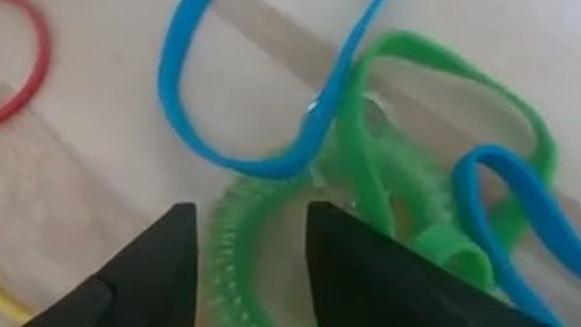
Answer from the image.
> Find the distance between pixel <177, 256> and pixel <335, 156>. (in inches)
Just about 1.9 inches.
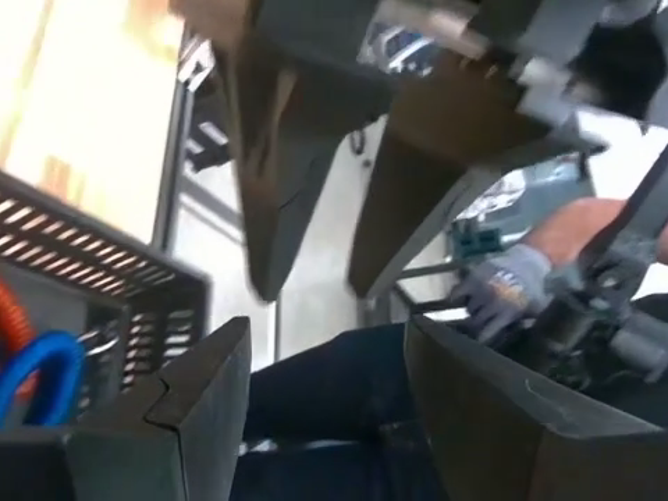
> Find the distance between pixel <70, 252> and pixel <32, 256>. (in inches)
Just about 0.6 inches.
